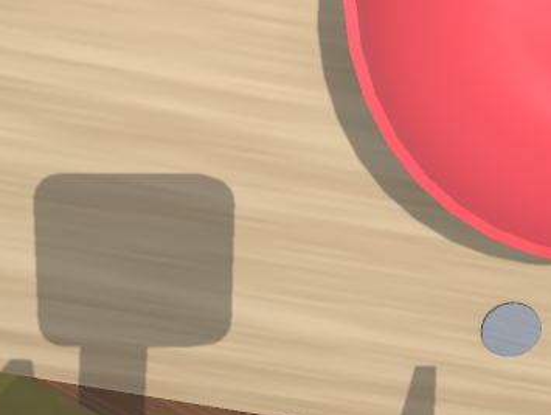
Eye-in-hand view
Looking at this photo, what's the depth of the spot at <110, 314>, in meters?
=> About 0.275 m
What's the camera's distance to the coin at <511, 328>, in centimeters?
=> About 26.3 cm
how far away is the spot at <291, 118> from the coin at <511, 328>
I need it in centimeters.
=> About 10.1 cm
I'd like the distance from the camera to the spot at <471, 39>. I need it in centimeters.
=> About 23.4 cm
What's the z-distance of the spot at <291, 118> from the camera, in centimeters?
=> About 25.0 cm
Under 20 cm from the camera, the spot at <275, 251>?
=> No
